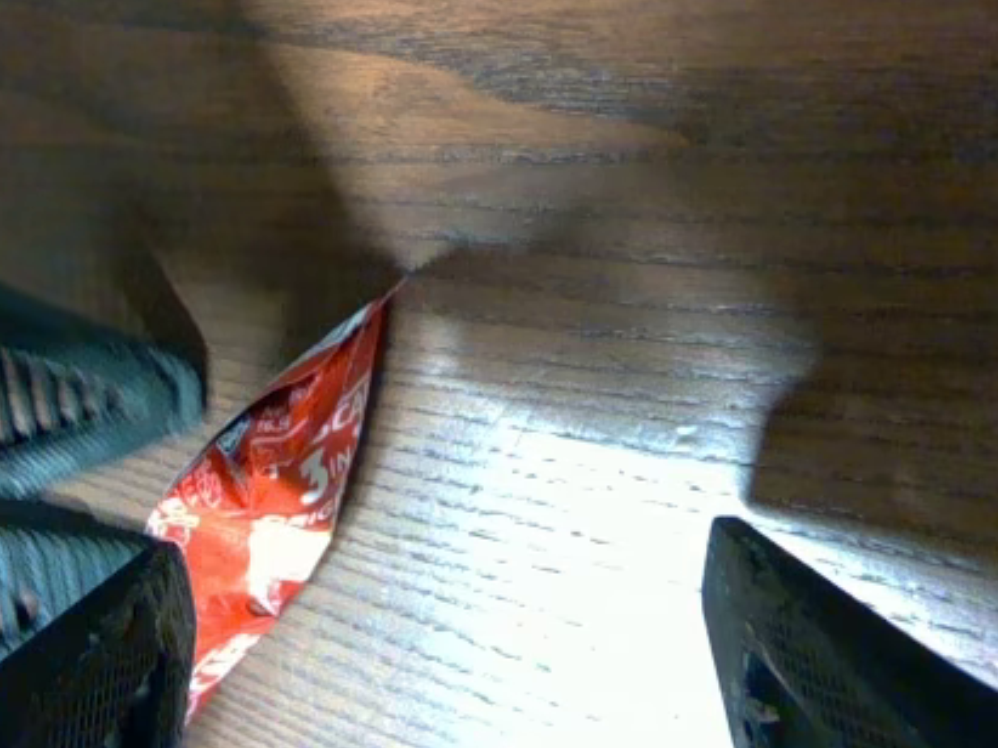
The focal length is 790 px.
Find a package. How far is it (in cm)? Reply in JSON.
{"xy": [248, 508], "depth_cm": 12.4}
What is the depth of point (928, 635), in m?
0.097
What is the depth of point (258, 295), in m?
0.143
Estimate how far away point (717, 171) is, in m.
0.099
